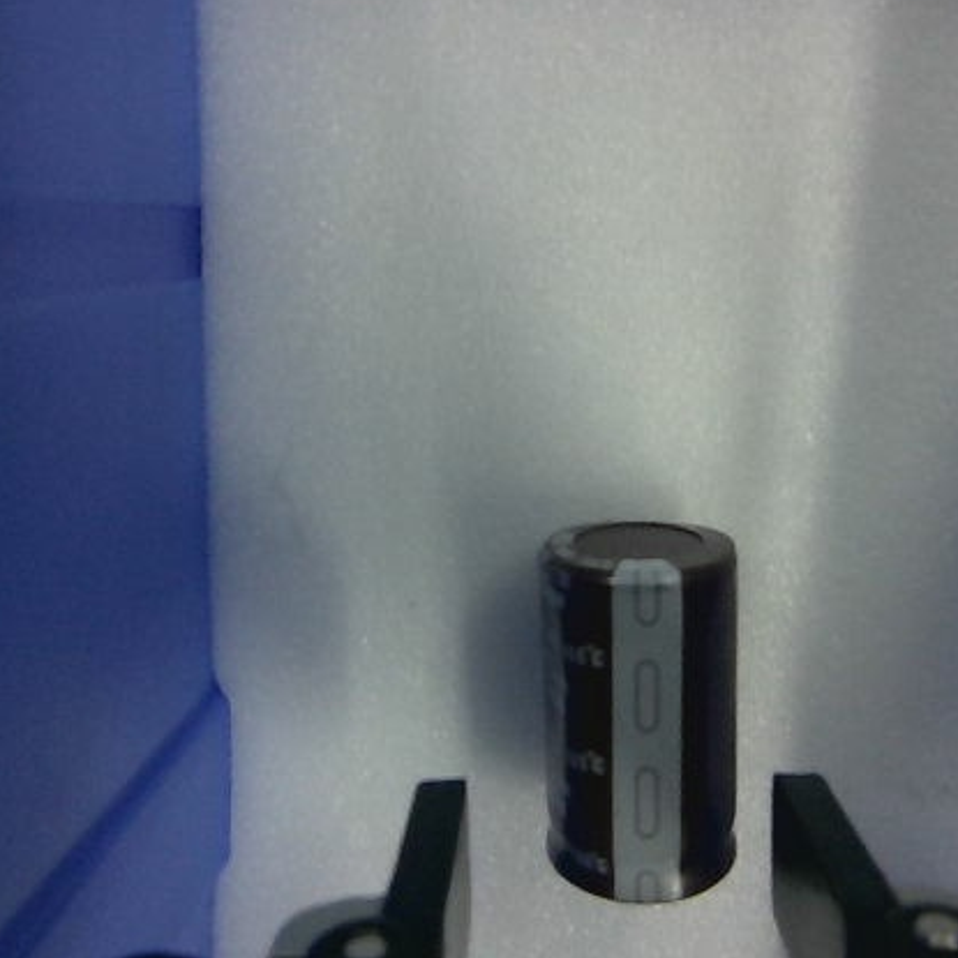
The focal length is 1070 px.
Is the pointing axis of your fingers within 20 mm of the capacitor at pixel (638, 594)? Write 1 for yes and 0 for no.
=> 0
Let me know the depth of the capacitor. Measure in millimeters.
=> From the viewpoint of this photo, the capacitor is 157 mm away.
